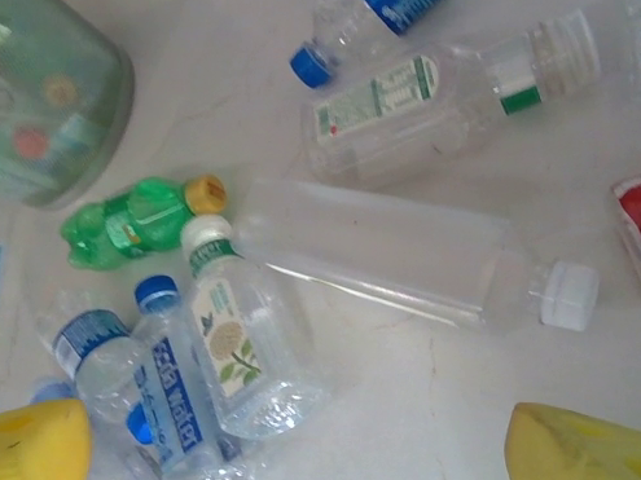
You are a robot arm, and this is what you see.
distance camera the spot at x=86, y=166 About 51.0cm from the camera.
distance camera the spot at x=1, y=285 About 57.1cm from the camera.
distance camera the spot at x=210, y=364 About 29.9cm from the camera.
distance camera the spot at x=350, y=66 About 38.0cm from the camera.
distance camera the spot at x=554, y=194 About 28.6cm from the camera.
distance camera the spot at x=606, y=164 About 27.7cm from the camera.
